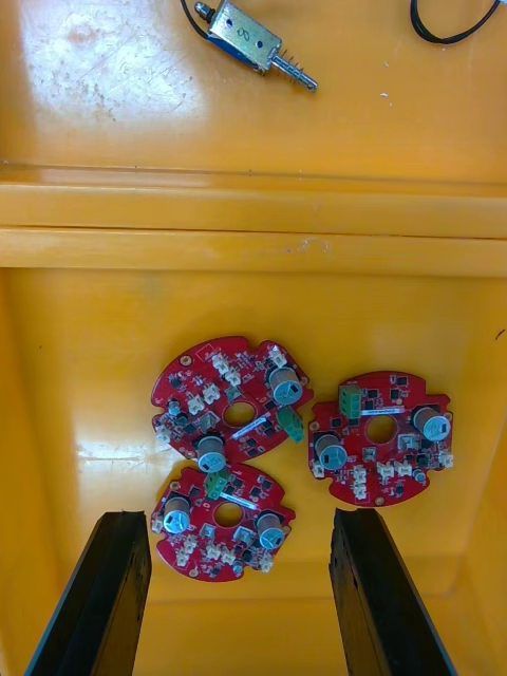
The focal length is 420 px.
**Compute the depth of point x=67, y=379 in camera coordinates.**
about 0.243 metres

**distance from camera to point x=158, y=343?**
about 0.237 metres

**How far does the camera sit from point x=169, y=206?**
about 0.150 metres

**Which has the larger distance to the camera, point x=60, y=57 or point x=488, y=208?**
point x=60, y=57

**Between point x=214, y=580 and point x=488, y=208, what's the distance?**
about 0.282 metres

